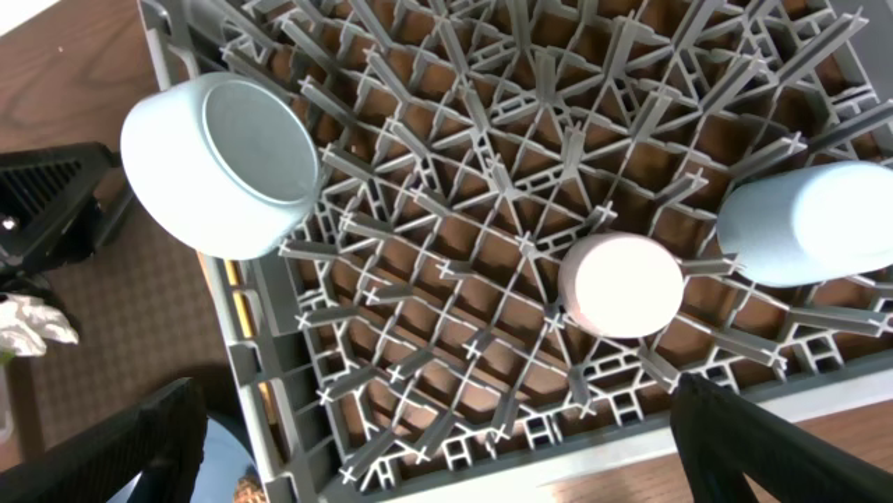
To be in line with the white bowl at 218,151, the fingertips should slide 122 millimetres to the left.
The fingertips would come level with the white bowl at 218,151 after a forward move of 170 millimetres.
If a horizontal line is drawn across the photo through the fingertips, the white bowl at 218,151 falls above it.
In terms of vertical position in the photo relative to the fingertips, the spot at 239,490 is further down.
